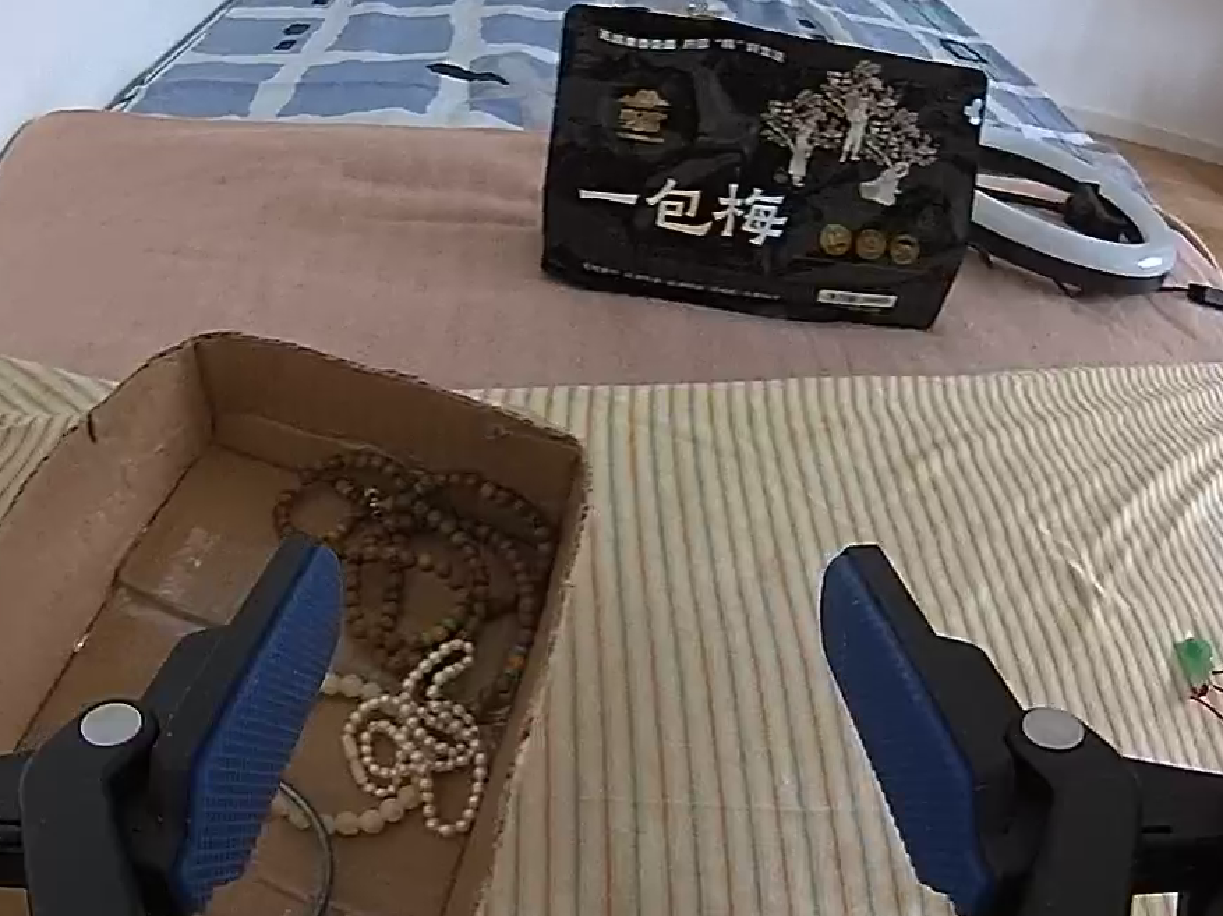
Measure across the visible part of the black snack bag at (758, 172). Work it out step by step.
Physical size ≈ 15.1 cm
Endpoints: (739, 309), (779, 34)
Size in pixels = √((779 - 739)² + (309 - 34)²) = 278 px
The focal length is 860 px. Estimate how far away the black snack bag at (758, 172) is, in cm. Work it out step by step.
Distance = focal length · physical size / size in pixels = 860 · 15.1 / 278 = 46.7 cm
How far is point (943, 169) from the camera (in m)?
0.439
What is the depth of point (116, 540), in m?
0.284
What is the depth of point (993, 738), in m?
0.070
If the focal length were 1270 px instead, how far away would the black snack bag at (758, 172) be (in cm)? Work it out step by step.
Distance = focal length · physical size / size in pixels = 1270 · 15.1 / 278 = 69.0 cm
